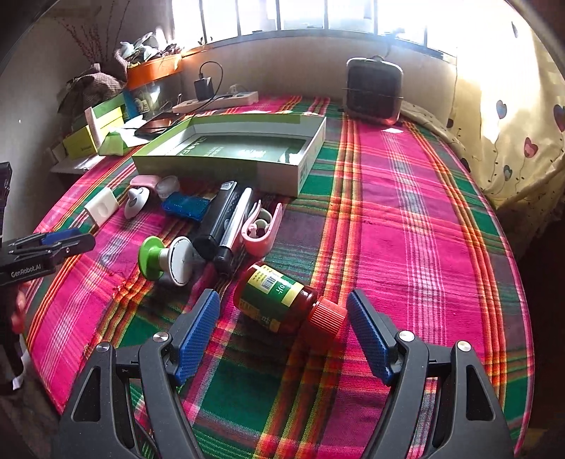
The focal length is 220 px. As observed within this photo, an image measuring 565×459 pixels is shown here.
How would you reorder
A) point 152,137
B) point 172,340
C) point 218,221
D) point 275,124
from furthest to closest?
1. point 152,137
2. point 275,124
3. point 218,221
4. point 172,340

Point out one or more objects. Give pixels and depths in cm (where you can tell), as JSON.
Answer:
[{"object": "glossy red bottle", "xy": [279, 300], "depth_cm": 10.2}, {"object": "shallow cardboard box", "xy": [304, 166]}, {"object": "plaid cloth", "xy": [406, 212], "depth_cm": 18.2}]

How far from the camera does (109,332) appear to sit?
115 millimetres

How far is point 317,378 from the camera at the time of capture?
3.90 inches

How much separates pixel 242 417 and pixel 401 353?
8.7 cm

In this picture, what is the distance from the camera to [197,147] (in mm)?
302

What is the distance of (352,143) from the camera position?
28.4 centimetres

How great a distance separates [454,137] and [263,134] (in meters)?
0.438

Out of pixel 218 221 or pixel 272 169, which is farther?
pixel 272 169

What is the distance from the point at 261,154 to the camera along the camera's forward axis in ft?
0.866

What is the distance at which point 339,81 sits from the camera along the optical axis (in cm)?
47.6

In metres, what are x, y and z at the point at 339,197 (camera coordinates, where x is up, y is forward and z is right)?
(0.037, 0.199, 0.056)

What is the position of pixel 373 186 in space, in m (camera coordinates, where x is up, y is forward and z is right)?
(0.053, 0.210, 0.097)

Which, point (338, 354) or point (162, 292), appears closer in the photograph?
point (338, 354)

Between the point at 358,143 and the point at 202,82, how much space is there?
0.476 meters

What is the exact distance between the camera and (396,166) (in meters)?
0.242

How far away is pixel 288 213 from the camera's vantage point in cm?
18.7

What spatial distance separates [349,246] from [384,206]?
0.065 metres
